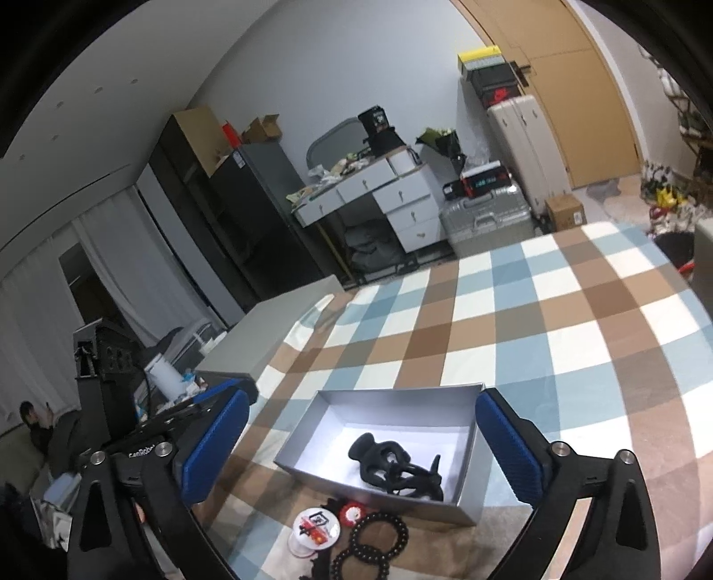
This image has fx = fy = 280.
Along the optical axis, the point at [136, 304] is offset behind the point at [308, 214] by 0.56 m.
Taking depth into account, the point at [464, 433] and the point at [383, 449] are 0.08 m apart.
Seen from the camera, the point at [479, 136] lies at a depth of 1.52 m.
